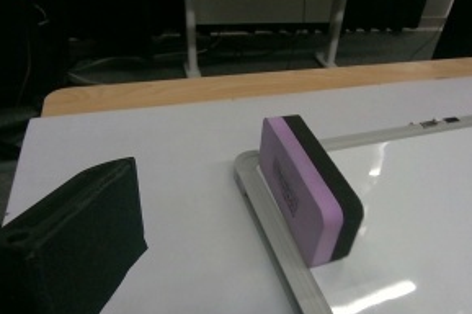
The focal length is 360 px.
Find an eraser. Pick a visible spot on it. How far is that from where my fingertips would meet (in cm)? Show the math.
Where the fingertips would meet: pixel (309, 182), depth ~ 11.4 cm
Eraser: pixel (319, 203), depth ~ 20.7 cm
Forward = object depth - fingertip depth = 20.7 - 11.4 = 9.3 cm
Right of the fingertips ~ 1.4 cm
Down from the fingertips ~ 1.8 cm
Total distance = sqrt(forward**2 + right**2 + down**2) = sqrt(9.3**2 + 1.4**2 + 1.8**2) = 9.6 cm
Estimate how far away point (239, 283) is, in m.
0.23
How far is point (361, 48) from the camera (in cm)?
238.4
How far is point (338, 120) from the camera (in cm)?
39.1
